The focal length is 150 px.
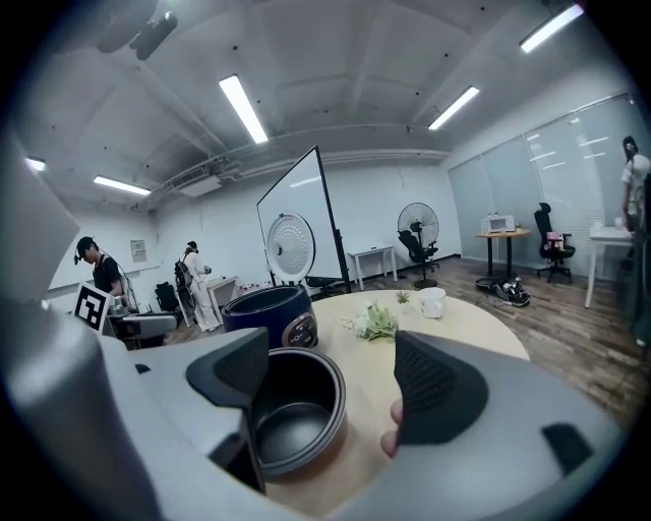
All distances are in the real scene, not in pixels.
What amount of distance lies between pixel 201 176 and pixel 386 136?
4262mm

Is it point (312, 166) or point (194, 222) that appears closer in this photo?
point (312, 166)

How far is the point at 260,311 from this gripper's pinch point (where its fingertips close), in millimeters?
289

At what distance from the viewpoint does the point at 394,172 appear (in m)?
3.368

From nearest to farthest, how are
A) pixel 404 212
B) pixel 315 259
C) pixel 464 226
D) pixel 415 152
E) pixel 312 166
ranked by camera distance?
1. pixel 312 166
2. pixel 315 259
3. pixel 404 212
4. pixel 415 152
5. pixel 464 226

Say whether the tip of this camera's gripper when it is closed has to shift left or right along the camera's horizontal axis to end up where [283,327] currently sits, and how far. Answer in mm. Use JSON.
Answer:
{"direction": "left", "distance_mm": 110}

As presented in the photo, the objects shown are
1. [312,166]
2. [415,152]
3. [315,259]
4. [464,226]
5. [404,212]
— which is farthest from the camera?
[464,226]

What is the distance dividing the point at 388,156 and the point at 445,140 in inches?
73.90

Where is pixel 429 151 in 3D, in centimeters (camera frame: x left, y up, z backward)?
(-230.5, 248.1, -279.1)

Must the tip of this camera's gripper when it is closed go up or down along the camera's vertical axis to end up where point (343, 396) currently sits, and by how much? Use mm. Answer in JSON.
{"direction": "down", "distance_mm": 128}

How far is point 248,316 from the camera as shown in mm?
327

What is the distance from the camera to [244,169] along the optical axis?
2726 millimetres

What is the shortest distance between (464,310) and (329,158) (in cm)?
323.7

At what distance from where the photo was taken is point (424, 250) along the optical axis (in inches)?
118.18

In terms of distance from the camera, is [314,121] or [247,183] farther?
[247,183]

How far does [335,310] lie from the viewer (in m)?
0.742

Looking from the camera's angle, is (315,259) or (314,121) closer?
(315,259)

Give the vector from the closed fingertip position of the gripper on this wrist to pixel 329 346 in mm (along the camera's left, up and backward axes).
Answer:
(-1, -243, -359)

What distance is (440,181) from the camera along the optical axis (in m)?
3.376

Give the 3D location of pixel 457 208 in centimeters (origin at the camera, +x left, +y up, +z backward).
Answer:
(-332.1, 129.4, -326.7)

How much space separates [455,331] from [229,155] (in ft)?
13.186

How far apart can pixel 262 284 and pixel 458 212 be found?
511.1cm

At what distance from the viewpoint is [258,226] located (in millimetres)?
3214

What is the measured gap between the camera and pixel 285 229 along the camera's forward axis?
22.43 inches

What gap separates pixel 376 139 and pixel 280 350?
4393mm

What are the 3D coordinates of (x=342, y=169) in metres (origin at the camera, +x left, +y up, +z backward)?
(-0.263, 2.048, -3.288)

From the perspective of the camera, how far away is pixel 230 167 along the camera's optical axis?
8.279ft
